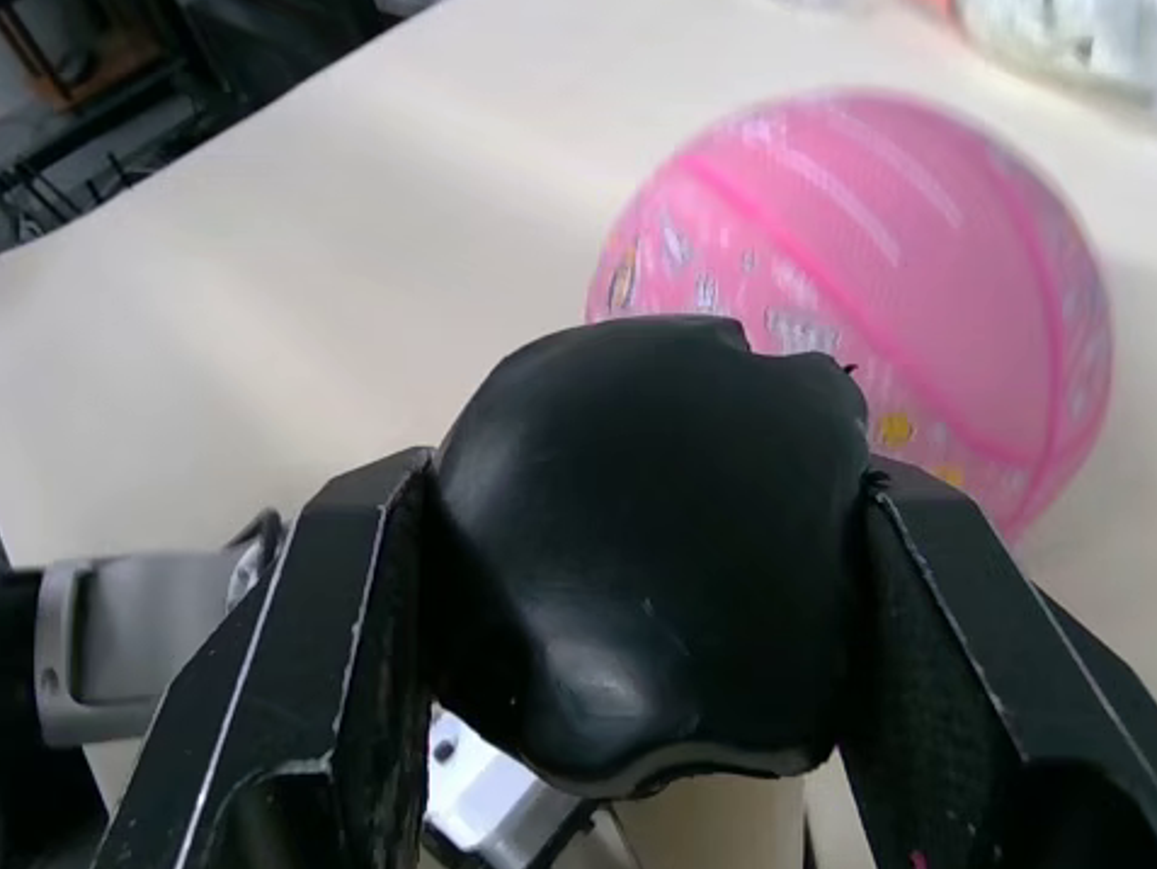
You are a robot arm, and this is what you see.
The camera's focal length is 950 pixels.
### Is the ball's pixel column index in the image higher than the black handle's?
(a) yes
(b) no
(a) yes

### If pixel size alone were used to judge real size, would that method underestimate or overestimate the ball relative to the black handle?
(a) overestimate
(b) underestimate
(b) underestimate

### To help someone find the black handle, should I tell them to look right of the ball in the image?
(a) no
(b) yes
(a) no

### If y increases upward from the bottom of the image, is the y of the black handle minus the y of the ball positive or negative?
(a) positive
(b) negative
(b) negative

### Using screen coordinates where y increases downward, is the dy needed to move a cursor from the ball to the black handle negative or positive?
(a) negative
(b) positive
(b) positive

